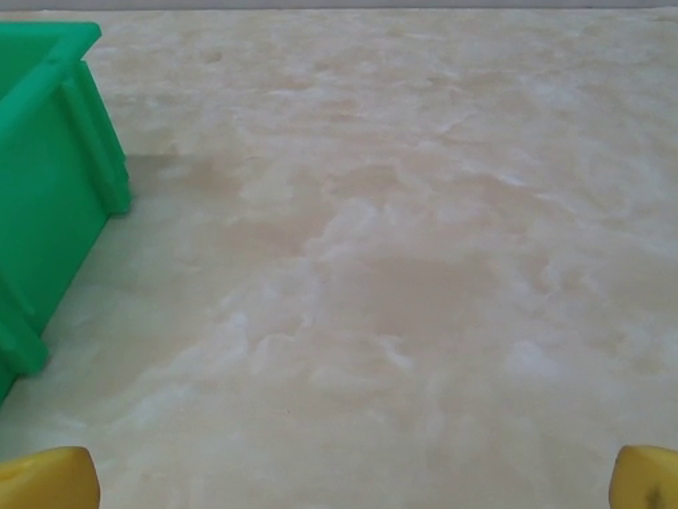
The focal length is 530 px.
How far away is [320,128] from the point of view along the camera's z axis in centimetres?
30.7

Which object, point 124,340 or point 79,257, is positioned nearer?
point 124,340

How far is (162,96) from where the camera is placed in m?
0.341

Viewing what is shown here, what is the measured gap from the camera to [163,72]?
14.29 inches

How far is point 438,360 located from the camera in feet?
0.640

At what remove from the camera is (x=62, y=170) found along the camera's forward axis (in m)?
0.215

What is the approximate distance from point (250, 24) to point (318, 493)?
0.358 meters

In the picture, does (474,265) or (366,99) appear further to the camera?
(366,99)

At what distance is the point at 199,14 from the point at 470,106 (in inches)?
9.57

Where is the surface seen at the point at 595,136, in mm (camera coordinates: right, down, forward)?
(143, -65, 289)

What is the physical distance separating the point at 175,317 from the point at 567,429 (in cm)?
15.4

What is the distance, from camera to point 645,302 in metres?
0.208

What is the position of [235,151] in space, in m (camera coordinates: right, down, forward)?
(-0.057, -0.057, 0.295)

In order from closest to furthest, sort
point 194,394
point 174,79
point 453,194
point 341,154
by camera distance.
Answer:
point 194,394 → point 453,194 → point 341,154 → point 174,79

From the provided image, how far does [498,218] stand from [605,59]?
0.604 feet

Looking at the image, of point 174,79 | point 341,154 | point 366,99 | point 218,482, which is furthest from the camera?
point 174,79

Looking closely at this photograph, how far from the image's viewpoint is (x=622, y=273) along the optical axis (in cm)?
22.0

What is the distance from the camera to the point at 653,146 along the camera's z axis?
28.1 centimetres

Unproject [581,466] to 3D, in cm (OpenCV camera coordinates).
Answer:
(7.8, 6.9, 16.4)

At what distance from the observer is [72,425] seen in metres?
0.184

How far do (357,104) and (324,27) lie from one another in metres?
0.113

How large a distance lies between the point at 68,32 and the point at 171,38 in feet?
0.623
